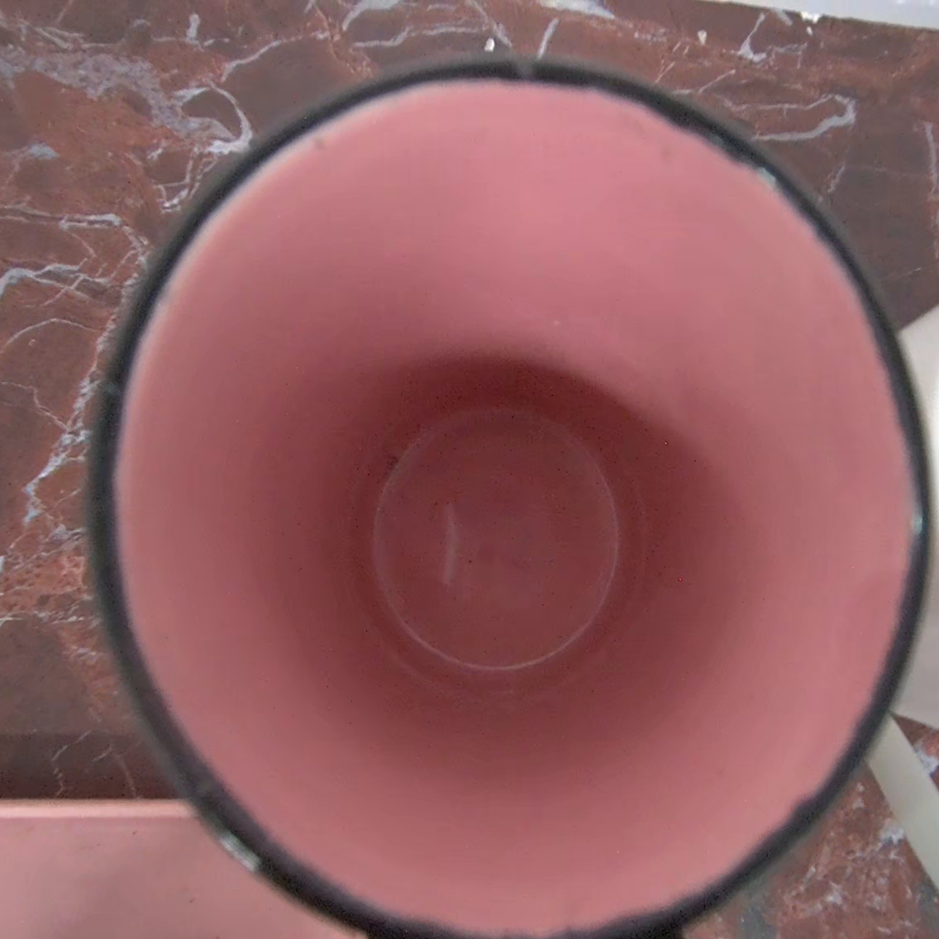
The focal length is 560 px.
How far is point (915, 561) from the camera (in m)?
0.052
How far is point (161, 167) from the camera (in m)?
0.186
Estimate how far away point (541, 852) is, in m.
0.061
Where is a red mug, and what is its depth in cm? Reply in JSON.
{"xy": [518, 521], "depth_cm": 13.8}
